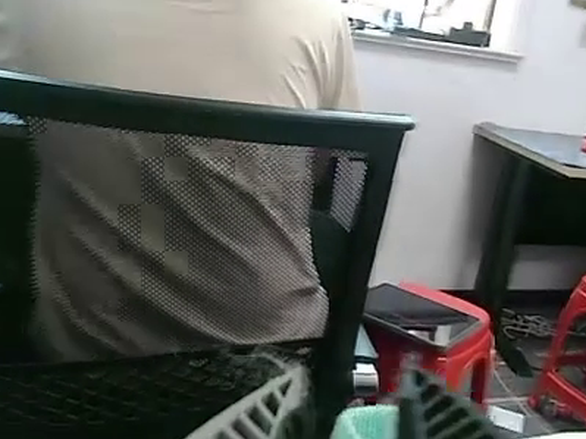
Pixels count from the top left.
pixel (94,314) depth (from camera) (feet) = 2.4
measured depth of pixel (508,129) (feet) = 7.2
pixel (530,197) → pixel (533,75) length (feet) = 1.3
